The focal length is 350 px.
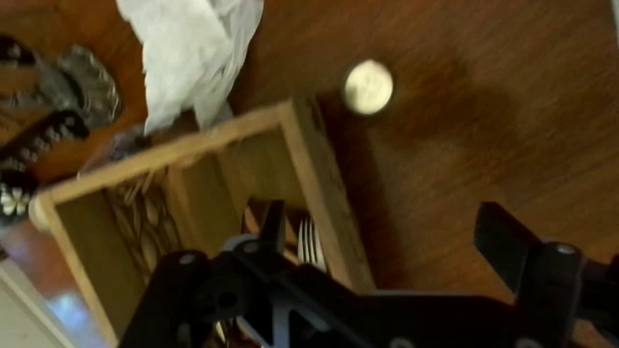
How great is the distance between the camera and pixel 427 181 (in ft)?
1.043

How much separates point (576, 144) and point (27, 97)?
1.552ft

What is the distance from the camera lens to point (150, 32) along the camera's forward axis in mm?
326

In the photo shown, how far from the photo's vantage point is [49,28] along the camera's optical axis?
37.5 centimetres

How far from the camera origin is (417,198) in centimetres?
32.4

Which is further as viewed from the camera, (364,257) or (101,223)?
(364,257)

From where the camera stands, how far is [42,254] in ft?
1.543

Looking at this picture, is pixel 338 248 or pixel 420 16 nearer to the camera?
pixel 338 248

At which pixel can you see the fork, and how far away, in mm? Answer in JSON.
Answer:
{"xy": [310, 247], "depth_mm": 319}

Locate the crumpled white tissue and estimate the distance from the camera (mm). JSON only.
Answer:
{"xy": [188, 53], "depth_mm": 315}

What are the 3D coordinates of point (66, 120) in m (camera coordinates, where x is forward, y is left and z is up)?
(0.329, 0.228, 0.052)

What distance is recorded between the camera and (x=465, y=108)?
295mm

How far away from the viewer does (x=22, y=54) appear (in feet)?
1.084

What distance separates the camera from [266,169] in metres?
0.338

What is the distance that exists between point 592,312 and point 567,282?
3.6 cm

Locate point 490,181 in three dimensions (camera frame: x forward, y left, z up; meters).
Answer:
(0.304, -0.153, -0.005)

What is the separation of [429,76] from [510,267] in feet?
0.664

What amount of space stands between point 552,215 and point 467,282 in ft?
0.309

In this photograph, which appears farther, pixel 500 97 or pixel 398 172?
pixel 398 172
